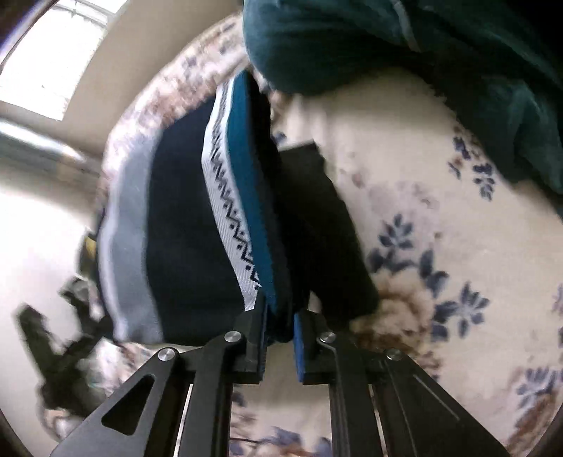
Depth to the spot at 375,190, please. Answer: 219mm
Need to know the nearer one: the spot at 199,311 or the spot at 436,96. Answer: the spot at 199,311
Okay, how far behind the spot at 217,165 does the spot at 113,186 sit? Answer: 67mm
